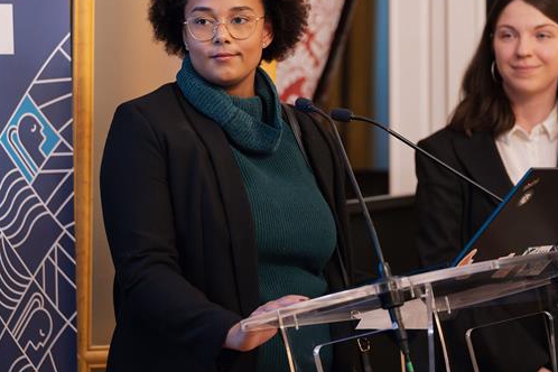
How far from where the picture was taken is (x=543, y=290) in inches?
166

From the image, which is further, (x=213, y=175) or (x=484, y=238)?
(x=213, y=175)

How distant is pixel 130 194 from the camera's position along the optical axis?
4.55 metres

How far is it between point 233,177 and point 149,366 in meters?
0.45

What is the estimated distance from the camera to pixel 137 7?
6466 millimetres

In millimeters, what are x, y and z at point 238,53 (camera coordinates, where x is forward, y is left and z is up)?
(4979, 91, 294)

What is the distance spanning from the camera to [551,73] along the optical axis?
627 cm

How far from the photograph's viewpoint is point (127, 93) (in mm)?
6466

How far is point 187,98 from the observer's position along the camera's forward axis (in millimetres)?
4940

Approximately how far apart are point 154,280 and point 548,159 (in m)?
2.17

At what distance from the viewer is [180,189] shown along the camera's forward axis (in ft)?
15.2

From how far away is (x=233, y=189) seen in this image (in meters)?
4.71

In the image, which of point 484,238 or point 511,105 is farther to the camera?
point 511,105

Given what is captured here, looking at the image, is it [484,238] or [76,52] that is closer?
[484,238]

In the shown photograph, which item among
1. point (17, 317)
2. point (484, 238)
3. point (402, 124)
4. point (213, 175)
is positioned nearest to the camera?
point (484, 238)

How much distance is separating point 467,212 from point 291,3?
99cm

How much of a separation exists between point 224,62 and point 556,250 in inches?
44.9

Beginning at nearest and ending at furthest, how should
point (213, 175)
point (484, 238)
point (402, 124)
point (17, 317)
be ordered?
point (484, 238) < point (213, 175) < point (17, 317) < point (402, 124)

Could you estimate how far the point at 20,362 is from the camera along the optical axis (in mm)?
5663

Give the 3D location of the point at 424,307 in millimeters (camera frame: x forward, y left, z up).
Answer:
(3869, -249, -209)

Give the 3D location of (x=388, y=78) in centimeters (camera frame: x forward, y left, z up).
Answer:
(837, -41, 40)

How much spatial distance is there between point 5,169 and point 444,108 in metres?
2.85

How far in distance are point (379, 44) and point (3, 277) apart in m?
3.10
